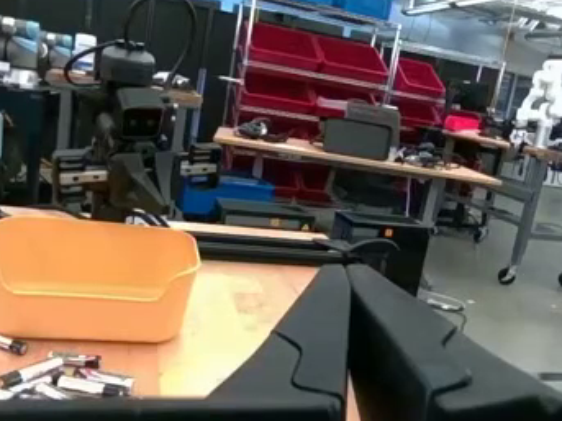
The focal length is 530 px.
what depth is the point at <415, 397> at 63 millimeters
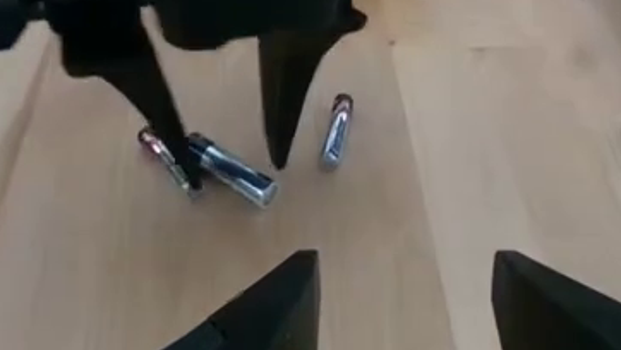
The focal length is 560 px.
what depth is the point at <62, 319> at 219 millimeters
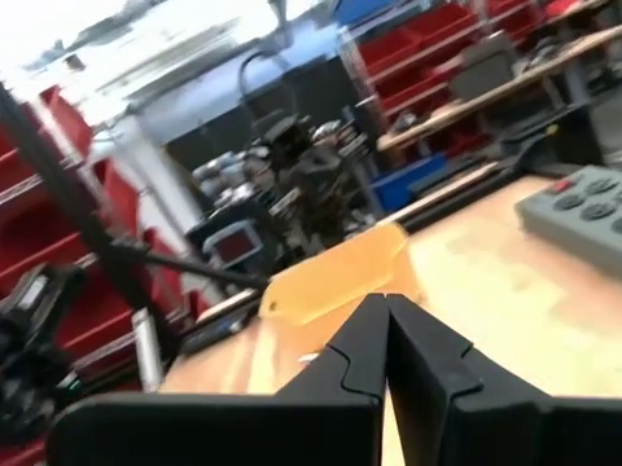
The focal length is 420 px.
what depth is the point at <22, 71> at 3960 millimeters
